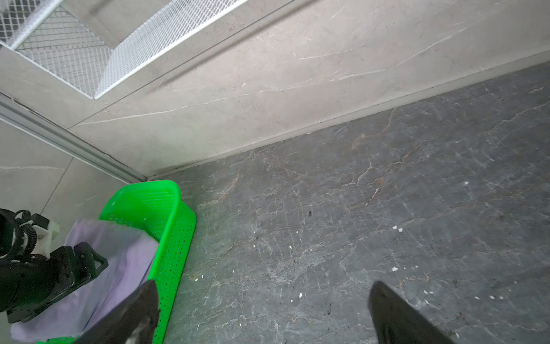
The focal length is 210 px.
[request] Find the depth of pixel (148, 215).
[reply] 52.7 centimeters
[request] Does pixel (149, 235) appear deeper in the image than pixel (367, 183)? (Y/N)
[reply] Y
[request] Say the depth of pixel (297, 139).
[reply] 47.1 centimeters
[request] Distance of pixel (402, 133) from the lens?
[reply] 37.9 centimeters
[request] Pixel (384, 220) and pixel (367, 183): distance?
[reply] 6.3 centimeters
